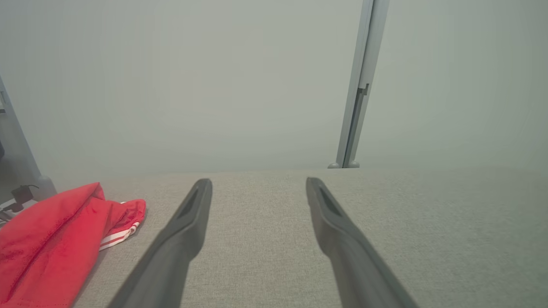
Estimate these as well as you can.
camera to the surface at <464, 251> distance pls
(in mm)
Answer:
Looks like 298 mm.
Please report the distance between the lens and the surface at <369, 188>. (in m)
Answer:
Approximately 0.44 m.
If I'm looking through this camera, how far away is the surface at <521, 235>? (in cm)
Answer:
Roughly 33 cm from the viewpoint.
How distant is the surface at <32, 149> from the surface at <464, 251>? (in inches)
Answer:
The distance is about 40 in.
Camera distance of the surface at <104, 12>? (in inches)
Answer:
I'd say 22 in.
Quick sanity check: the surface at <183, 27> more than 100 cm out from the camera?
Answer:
no
